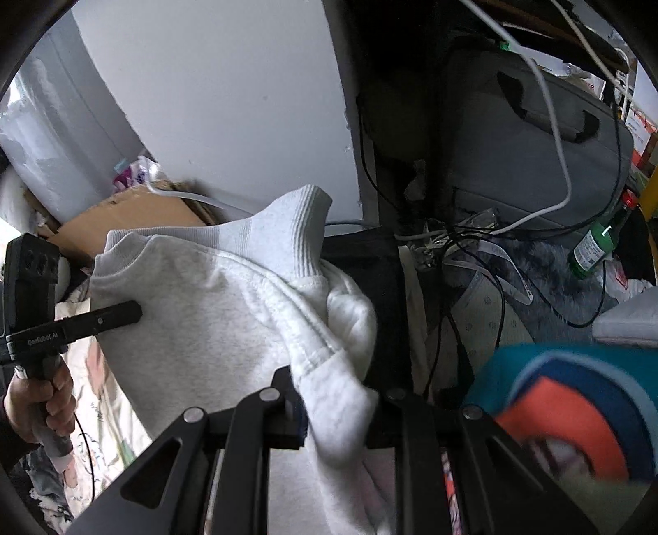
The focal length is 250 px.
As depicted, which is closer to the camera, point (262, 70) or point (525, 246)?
point (262, 70)

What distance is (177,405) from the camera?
0.403 feet

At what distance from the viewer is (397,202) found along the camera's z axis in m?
0.430

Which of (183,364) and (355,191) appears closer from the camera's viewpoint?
(183,364)

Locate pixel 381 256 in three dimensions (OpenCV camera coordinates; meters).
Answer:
(0.054, -0.024, 0.259)

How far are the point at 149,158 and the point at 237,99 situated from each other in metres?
0.258

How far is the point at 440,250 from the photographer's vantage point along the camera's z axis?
1.179ft

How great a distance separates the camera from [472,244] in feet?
1.179

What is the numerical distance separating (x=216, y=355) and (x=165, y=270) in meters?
0.071

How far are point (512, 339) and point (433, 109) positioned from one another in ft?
1.206

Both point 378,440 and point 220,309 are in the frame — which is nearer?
point 378,440

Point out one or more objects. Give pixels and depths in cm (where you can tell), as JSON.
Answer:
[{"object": "blue-orange cloth", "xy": [575, 403]}, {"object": "light grey sweatshirt", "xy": [214, 312], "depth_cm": 14.0}, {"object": "green bottle", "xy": [596, 242]}, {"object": "grey bag", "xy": [534, 148]}]

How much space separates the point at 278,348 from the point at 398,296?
0.145 meters

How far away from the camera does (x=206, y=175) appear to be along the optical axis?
0.270m

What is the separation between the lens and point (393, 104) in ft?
1.169

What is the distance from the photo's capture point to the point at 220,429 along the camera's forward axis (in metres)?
0.062

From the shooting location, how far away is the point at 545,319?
27.7 cm

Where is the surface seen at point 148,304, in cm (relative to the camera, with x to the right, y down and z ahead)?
(-12.6, 1.7, 14.2)
